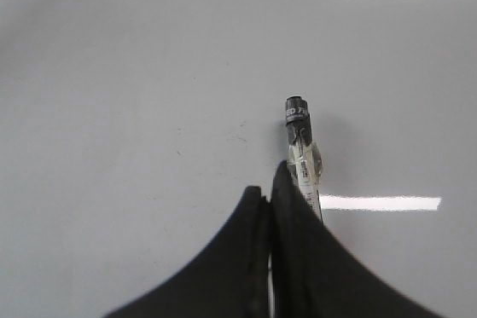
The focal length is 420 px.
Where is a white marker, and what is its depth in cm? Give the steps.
Position in the image: (301, 139)
Edge pixels: (288, 160), (321, 158)
Span in pixels = sqrt((321 - 288)**2 + (160 - 158)**2) = 33 px
Physical span ~ 2.9 cm
Depth = focal length * physical span / span in pixels = 420 * 2.9 / 33 = 36.9 cm
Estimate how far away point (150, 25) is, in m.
0.401
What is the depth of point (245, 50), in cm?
39.5
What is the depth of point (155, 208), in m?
0.356
